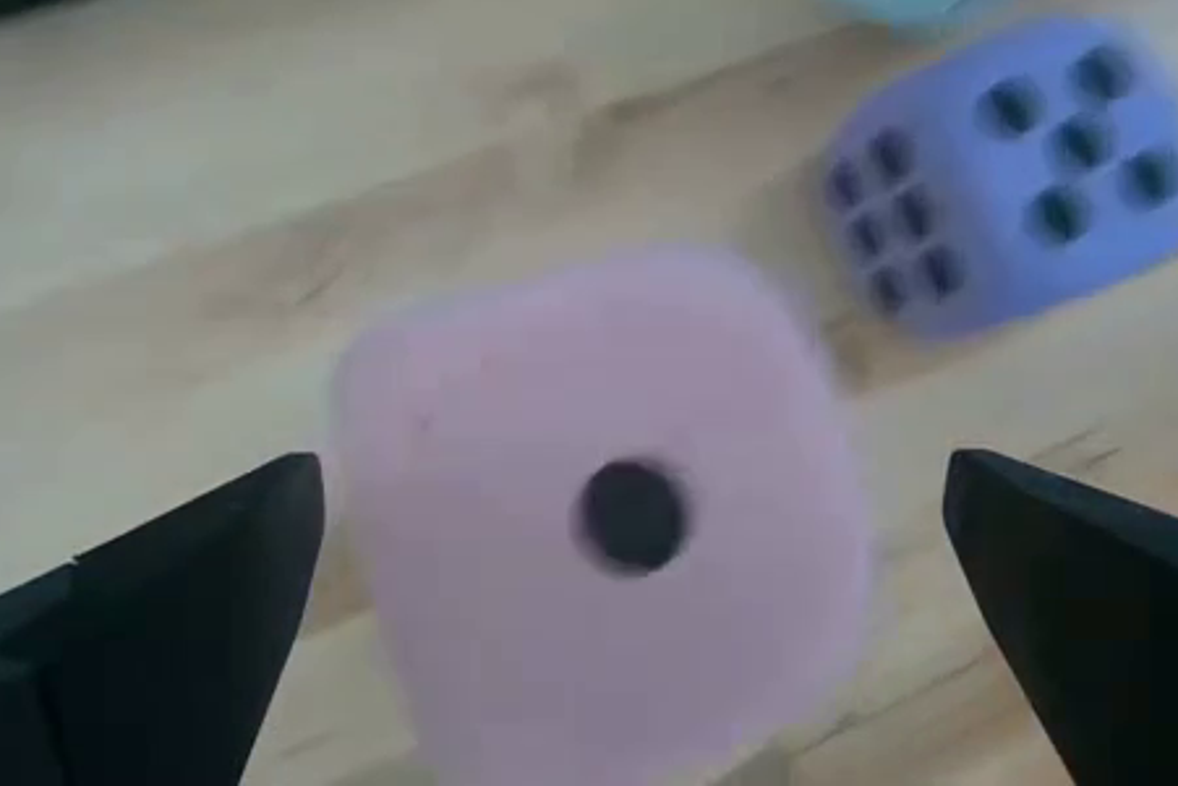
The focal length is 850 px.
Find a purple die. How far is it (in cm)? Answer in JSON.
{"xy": [1014, 176], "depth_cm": 23.4}
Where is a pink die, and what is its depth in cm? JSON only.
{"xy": [607, 513], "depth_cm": 12.3}
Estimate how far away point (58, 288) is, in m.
0.269
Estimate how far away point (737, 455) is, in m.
0.127
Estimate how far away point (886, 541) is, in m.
0.298
